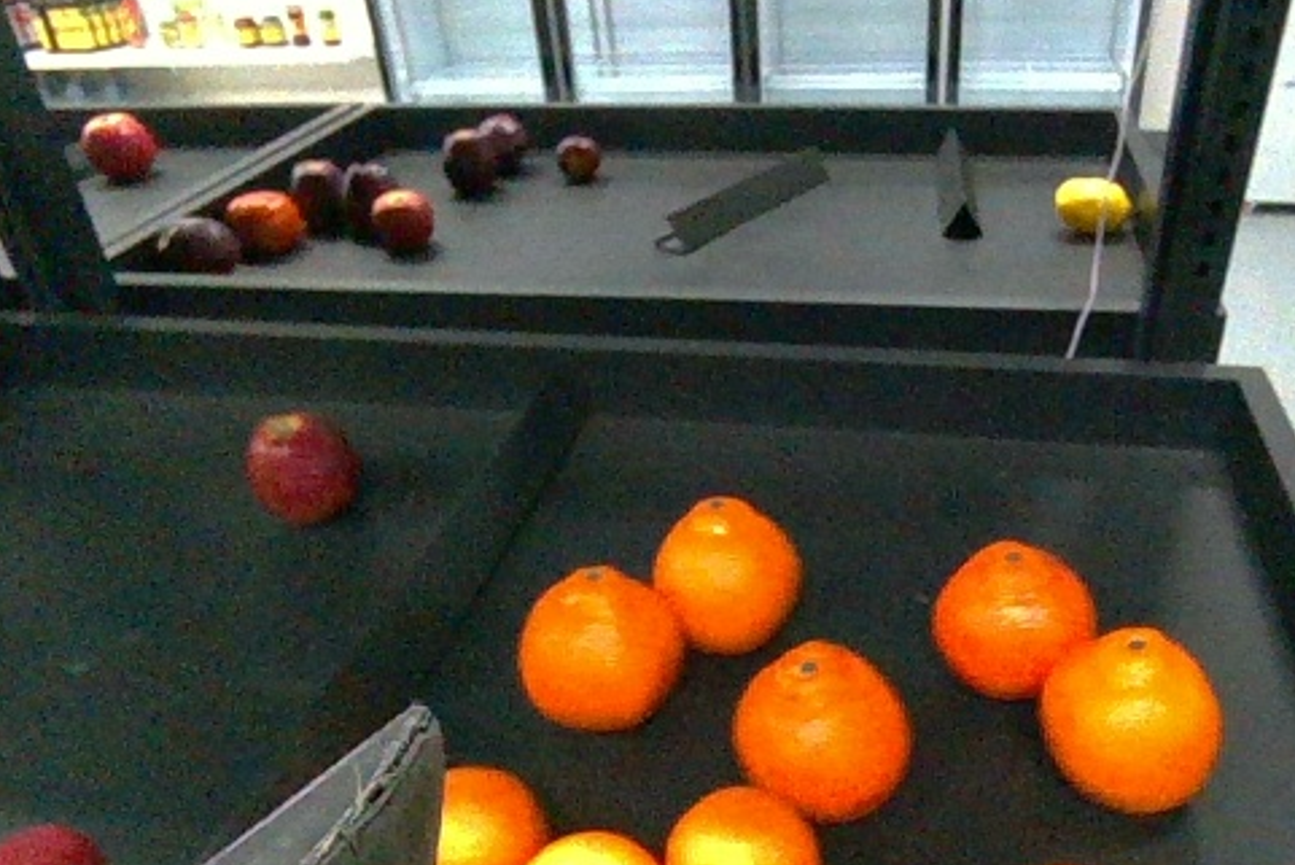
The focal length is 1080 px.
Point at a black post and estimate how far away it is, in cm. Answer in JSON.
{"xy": [1239, 84], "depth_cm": 79.8}
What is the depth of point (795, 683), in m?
0.56
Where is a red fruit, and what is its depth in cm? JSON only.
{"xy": [300, 462], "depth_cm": 81.8}
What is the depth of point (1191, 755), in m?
0.54
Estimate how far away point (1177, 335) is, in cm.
92.5
